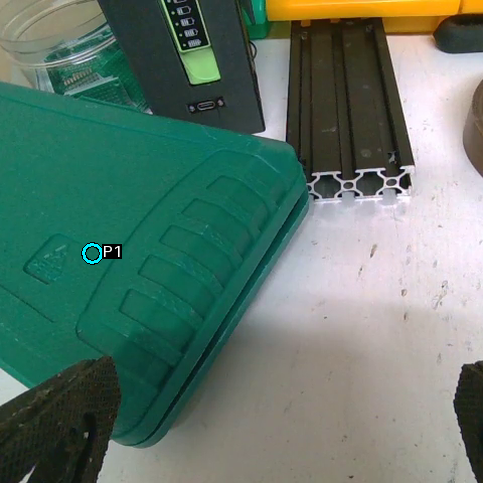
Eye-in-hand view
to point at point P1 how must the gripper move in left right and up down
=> 2.8 inches left; 0.4 inches up
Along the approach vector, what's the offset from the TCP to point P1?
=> Roughly 2.0 inches
